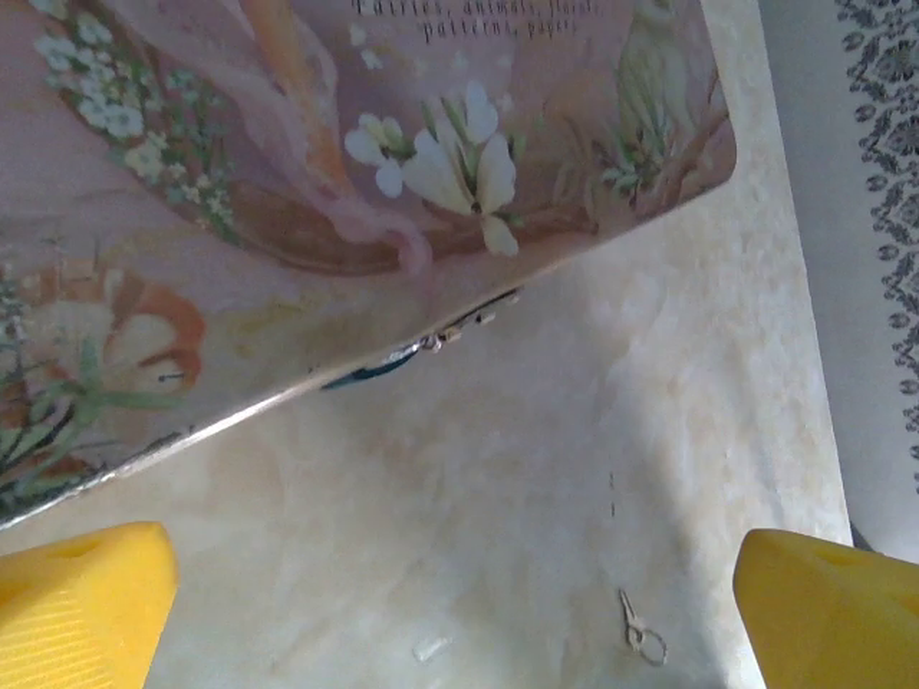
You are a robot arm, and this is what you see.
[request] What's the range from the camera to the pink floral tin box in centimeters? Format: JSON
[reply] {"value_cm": 7}
